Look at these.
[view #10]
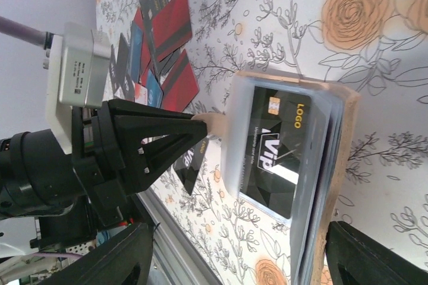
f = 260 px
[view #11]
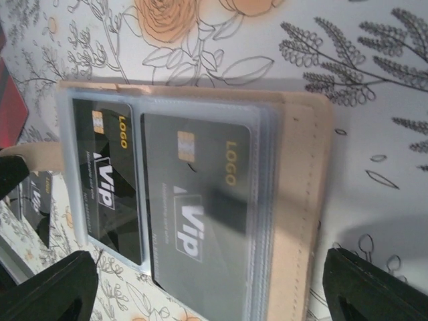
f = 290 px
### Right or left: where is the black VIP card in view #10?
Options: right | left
right

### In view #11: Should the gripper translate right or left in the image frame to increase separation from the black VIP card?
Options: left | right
right

